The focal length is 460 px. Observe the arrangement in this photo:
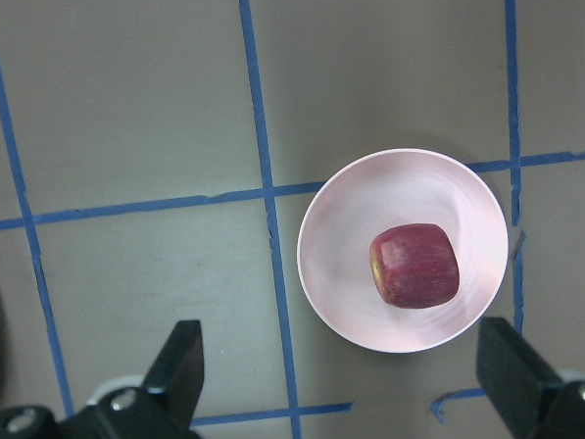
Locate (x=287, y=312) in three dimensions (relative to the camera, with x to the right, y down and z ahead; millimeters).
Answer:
(-5, 95, 469)

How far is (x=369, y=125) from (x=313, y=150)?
58 mm

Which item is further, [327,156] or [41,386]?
[41,386]

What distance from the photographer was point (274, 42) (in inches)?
16.63

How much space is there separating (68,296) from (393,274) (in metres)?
0.327

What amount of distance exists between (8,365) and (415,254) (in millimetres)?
434

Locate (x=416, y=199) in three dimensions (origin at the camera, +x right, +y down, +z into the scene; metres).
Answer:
(0.119, -0.019, 0.437)

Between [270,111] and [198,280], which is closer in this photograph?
[270,111]

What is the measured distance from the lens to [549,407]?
103 mm

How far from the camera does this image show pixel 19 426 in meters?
0.090

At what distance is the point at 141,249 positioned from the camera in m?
0.460

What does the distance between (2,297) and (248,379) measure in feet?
0.868

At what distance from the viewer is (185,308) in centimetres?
47.0

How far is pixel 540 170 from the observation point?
0.435 m

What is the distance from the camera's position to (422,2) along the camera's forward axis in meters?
0.413

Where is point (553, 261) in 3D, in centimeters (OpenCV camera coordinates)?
(26.1, 4.2, 45.1)

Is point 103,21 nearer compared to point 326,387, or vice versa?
point 103,21

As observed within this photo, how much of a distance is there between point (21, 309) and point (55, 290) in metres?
0.043

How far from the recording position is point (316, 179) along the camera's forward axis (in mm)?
443

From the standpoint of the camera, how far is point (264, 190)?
0.447 metres

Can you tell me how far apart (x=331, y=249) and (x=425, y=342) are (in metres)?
0.130
